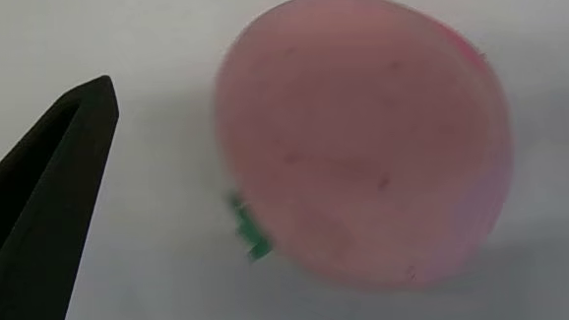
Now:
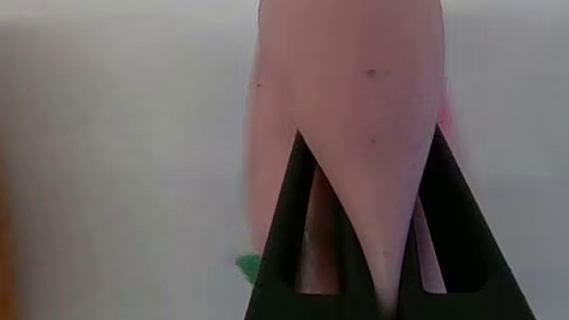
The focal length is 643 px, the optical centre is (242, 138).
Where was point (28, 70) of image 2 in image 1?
out of view
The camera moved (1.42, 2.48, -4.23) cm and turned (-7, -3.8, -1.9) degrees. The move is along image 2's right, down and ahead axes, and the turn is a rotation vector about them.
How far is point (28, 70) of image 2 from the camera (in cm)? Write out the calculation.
In image 1: out of view, so can't triangulate
Depth ≈ 22.0 cm
